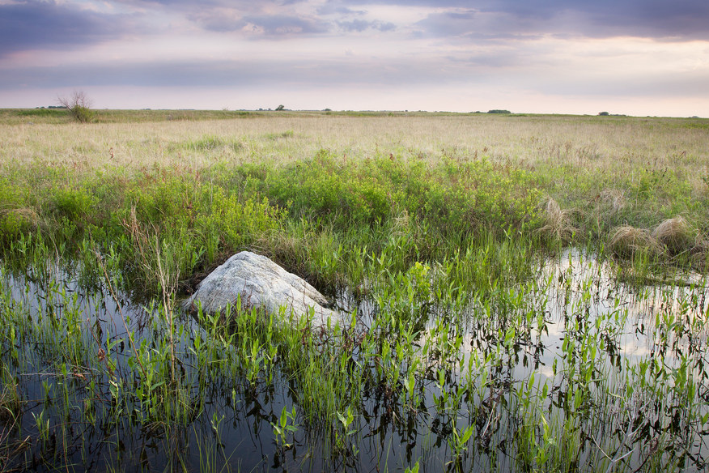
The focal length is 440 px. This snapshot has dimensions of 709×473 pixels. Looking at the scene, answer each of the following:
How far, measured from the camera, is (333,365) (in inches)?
137

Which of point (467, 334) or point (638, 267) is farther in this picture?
point (638, 267)

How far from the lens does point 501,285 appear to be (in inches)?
206

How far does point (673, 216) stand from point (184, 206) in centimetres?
839

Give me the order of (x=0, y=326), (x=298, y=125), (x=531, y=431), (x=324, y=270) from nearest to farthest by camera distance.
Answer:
(x=531, y=431)
(x=0, y=326)
(x=324, y=270)
(x=298, y=125)

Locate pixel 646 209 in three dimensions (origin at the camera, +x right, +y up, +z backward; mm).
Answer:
(5444, 507, -8362)

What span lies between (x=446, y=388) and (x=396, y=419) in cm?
55

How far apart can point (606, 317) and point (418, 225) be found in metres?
2.99

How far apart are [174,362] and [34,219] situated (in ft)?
17.6

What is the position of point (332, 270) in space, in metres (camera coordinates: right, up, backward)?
(-0.29, -0.44, -5.59)

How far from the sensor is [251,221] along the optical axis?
6.34m

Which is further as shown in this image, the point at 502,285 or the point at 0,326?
the point at 502,285

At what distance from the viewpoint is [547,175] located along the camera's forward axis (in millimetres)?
10354

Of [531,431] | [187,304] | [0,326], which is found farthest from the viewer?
[187,304]

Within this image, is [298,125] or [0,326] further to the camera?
[298,125]

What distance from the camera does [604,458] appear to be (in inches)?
105

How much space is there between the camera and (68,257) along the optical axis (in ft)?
19.9

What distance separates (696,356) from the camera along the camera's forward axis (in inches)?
153

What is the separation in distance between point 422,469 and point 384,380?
2.81 feet

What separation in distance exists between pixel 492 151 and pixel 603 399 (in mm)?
13058

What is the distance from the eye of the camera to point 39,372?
10.3 ft

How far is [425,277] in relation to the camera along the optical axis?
5.06m

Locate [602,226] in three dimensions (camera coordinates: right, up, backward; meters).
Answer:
(4.37, 0.18, -7.87)
